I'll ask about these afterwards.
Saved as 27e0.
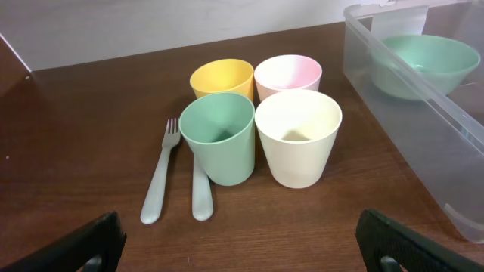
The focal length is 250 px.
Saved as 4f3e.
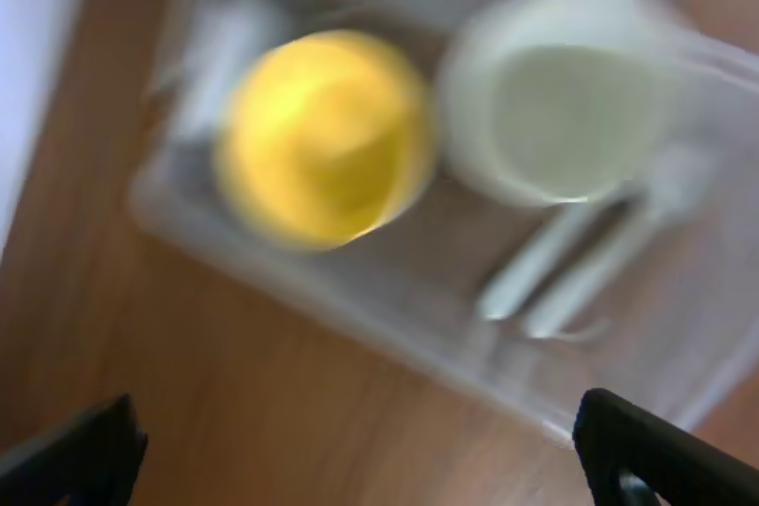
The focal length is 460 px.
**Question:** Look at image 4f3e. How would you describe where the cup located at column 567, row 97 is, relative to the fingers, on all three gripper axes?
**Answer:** 126mm right, 35mm up, 226mm forward

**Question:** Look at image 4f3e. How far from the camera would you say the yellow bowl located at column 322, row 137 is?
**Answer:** 316mm

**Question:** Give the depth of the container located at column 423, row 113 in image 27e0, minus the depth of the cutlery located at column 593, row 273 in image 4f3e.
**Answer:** -80mm

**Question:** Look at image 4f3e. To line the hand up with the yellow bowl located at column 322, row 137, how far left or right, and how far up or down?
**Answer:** 29mm left, 6mm up

